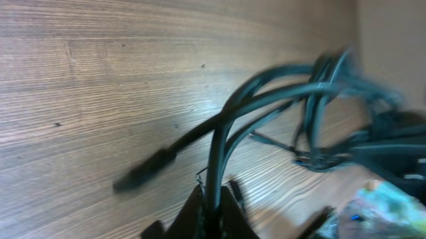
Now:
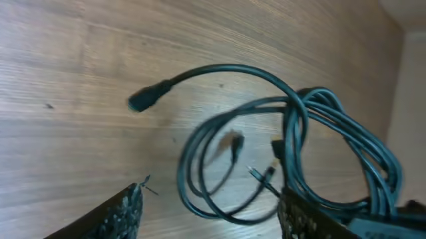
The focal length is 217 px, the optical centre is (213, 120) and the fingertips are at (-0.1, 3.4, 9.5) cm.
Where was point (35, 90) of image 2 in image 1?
[41, 113]
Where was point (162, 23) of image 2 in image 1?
[133, 21]
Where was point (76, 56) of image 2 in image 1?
[67, 72]
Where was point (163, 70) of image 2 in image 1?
[147, 65]
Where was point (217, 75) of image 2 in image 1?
[196, 57]
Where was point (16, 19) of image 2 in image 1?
[1, 52]
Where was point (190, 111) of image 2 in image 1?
[182, 97]
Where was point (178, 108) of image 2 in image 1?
[171, 96]
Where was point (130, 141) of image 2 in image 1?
[137, 137]
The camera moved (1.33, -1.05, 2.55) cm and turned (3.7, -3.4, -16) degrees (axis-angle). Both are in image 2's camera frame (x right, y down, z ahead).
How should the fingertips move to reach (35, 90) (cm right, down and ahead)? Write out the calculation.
In image 1: (41, 113)
Lens distortion: small
Corrected for the turn = (41, 113) rotated by (-3.7, 3.4, 16) degrees = (68, 84)
Disparity in x = 68 - 35 = 33 px
Pixels from centre = 68 - 213 = -145 px
Depth = (focal length * move right - pixels from centre * move ahead) / disparity = (217 * 1.33 - (-145) * 2.55) / 33 = (288.61 - (-369.75)) / 33 = 658.36 / 33 = 20.0 cm
Right of the camera ~ -16.7 cm
Down from the camera ~ -2.8 cm
From the fingertips = (right, down, depth) - fingertips = (-16.7, -2.8, 20.0) - (-0.1, 3.4, 9.5) = (-16.6, -6.2, 10.5) cm
Between the fingers? no
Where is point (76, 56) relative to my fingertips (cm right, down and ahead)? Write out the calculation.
In image 1: (67, 72)
Lens distortion: small
Corrected for the turn = (67, 72) rotated by (-3.7, 3.4, 16) degrees = (103, 53)
Disparity in x = 103 - 76 = 27 px
Pixels from centre = 103 - 213 = -110 px
Depth = (focal length * move right - pixels from centre * move ahead) / disparity = (217 * 1.33 - (-110) * 2.55) / 27 = (288.61 - (-280.5)) / 27 = 569.11 / 27 = 21.1 cm
Right of the camera ~ -13.5 cm
Down from the camera ~ -6.3 cm
From the fingertips = (right, down, depth) - fingertips = (-13.5, -6.3, 21.1) - (-0.1, 3.4, 9.5) = (-13.4, -9.7, 11.6) cm
Between the fingers? no
